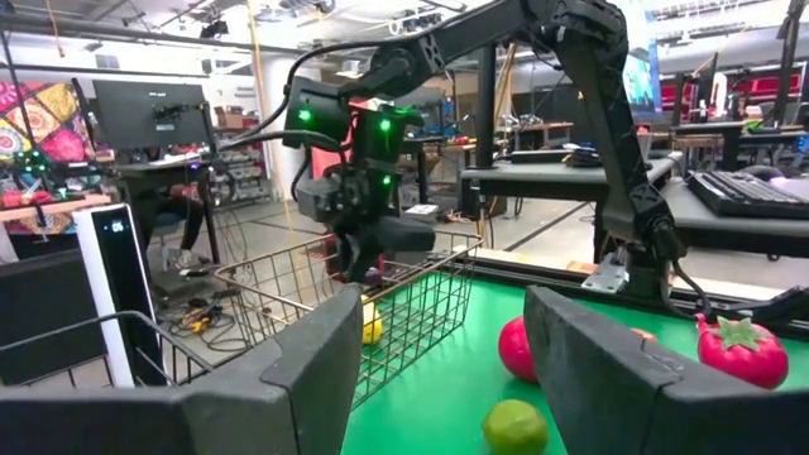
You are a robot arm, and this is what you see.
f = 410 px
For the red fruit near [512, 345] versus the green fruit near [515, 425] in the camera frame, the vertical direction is up.
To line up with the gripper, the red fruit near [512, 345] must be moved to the left in this image.
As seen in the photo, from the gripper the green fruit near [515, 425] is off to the right.
